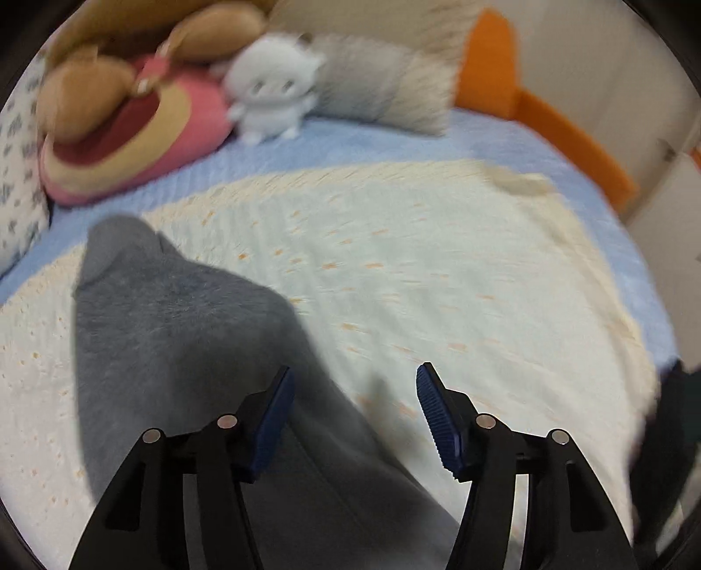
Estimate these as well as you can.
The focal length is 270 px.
The grey fleece garment at pixel x=175, y=333 lies at roughly 4.5 in from the camera.
The daisy-print blanket at pixel x=438, y=272 lies at roughly 8.7 in from the camera.
The camera's distance to pixel x=172, y=301 comes out to 4.8 in.
The camera's distance to the white lamb toy at pixel x=271, y=96 comes out to 10.3 in.
Comparing how far pixel x=353, y=97 and pixel x=184, y=236 are from the camera, the nearer is pixel x=184, y=236.
